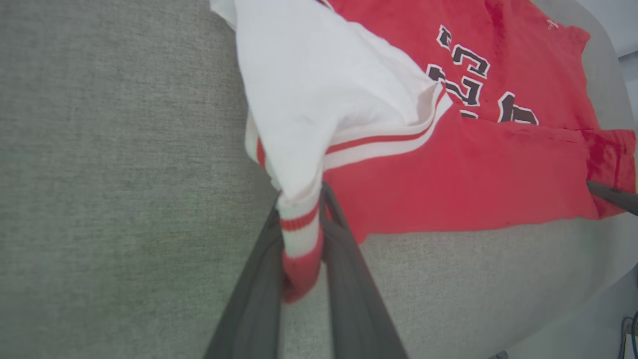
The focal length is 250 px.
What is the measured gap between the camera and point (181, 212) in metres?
0.114

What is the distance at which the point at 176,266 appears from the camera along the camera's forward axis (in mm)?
112

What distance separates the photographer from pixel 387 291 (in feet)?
0.521

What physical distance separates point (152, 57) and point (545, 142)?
0.323m

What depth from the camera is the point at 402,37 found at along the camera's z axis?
17.3 centimetres

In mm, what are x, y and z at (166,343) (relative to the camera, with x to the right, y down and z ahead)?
(-71, 81, 109)

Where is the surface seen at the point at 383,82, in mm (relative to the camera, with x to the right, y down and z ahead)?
(34, -48, 132)

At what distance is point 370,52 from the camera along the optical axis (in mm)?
130

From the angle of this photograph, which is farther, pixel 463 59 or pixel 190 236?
pixel 463 59

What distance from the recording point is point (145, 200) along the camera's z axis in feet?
0.357

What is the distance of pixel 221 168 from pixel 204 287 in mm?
58

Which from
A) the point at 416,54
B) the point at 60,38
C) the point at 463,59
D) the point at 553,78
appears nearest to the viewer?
the point at 60,38

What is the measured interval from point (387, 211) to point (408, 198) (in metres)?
0.018

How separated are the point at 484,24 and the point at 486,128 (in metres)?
0.107

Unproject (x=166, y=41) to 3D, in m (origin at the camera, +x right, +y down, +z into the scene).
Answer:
(-0.077, -0.065, 0.120)

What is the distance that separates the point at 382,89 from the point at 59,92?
152 millimetres

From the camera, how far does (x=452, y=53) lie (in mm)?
194

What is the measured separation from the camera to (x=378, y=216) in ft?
0.489

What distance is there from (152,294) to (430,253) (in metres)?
0.170

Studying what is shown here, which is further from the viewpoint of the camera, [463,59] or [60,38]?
[463,59]

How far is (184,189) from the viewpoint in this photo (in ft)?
0.378

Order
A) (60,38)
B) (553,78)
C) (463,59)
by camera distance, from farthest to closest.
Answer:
(553,78) > (463,59) > (60,38)
